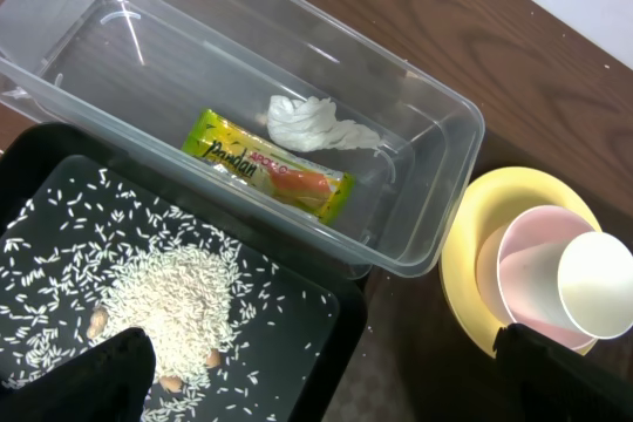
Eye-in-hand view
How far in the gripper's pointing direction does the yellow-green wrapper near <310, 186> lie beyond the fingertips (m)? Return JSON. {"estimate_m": 0.216}
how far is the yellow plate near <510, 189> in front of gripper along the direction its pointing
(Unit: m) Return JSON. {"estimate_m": 0.269}
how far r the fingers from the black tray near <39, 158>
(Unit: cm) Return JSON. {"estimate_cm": 28.2}
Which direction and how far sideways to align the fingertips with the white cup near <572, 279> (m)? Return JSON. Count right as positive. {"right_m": 0.182}
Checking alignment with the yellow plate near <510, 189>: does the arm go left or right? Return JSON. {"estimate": "right"}
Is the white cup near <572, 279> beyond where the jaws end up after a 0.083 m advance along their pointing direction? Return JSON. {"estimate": true}
